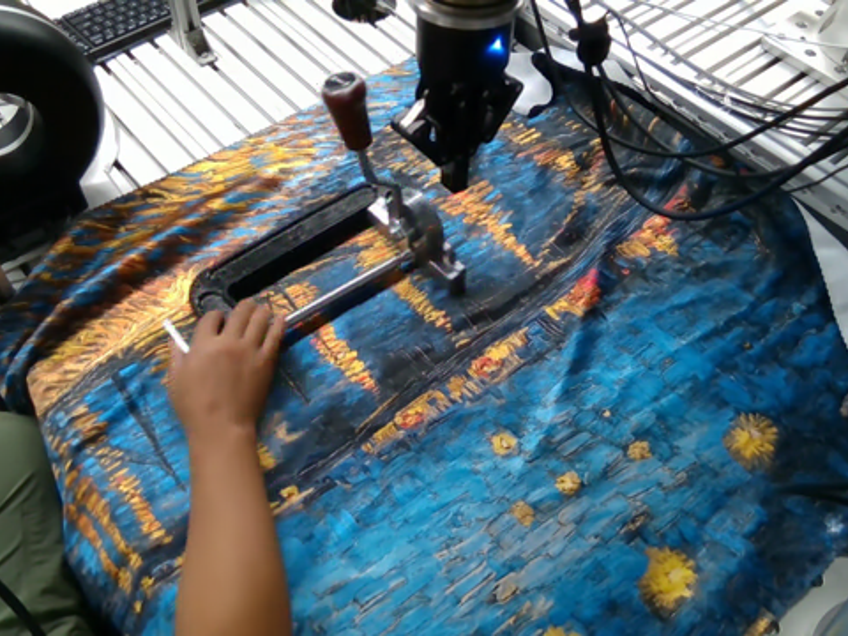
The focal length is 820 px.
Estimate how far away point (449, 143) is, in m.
0.696
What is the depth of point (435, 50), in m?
0.618
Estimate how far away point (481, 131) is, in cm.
71.3
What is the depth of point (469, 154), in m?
0.721
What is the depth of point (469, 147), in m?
0.707
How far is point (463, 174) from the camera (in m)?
0.727
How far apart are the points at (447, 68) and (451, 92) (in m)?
0.033
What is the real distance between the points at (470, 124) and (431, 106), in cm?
5.2
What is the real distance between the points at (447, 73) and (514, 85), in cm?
9.2
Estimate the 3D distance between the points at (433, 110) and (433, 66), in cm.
3.9
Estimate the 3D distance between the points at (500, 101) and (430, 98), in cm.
8.5
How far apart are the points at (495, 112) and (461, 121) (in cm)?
4.7
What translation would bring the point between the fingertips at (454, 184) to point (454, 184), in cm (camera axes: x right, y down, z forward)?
0.0, 0.2, -1.3
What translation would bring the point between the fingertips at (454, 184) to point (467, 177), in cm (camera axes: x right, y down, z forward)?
1.1, -0.4, -1.3
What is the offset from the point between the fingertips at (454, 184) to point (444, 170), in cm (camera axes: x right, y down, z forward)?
-1.0, -0.9, -2.2
